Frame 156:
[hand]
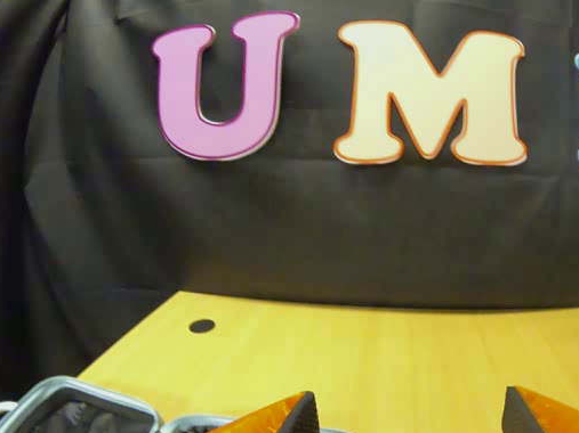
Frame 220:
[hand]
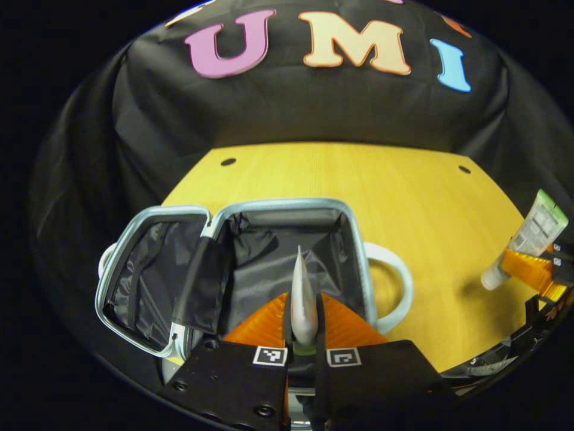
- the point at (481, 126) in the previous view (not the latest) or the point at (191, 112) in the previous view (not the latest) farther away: The point at (191, 112) in the previous view (not the latest)
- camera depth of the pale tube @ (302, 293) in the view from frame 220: 4.3 inches
